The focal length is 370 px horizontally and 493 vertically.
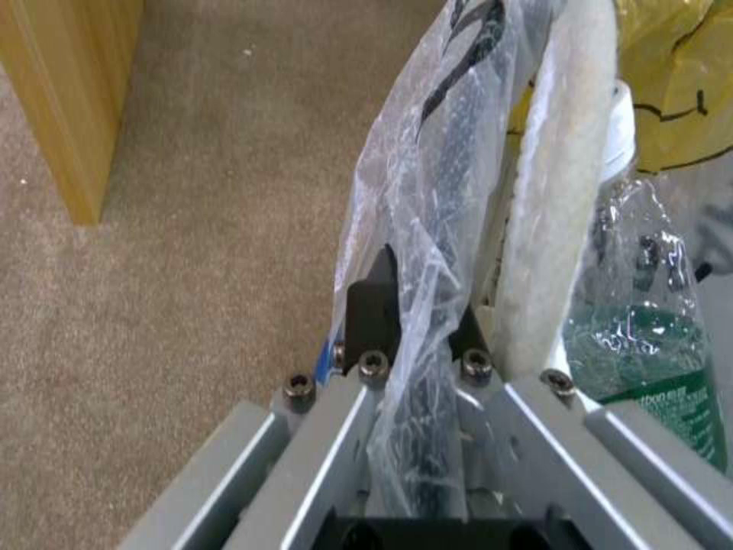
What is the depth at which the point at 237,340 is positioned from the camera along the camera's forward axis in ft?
1.33

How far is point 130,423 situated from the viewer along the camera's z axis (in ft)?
1.14

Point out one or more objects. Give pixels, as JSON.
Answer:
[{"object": "bottle", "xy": [649, 359]}]

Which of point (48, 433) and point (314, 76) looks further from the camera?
point (314, 76)

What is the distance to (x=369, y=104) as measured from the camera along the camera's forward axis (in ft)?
2.10

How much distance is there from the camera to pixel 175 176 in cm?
47.7

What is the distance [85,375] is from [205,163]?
0.24m

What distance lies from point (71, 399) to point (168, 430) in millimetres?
91

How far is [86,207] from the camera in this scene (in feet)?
1.34

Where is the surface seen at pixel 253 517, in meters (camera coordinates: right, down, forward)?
(-0.020, 0.032, 0.065)

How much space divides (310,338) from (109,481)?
0.687 feet

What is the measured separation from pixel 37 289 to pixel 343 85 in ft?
1.56

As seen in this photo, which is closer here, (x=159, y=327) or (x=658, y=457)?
(x=658, y=457)

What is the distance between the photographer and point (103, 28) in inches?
17.29

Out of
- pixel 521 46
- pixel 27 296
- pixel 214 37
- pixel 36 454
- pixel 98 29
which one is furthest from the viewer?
pixel 214 37

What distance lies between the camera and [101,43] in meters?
0.43

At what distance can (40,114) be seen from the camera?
0.34 metres

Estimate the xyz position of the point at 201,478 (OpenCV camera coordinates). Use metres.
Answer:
(-0.032, 0.029, 0.071)
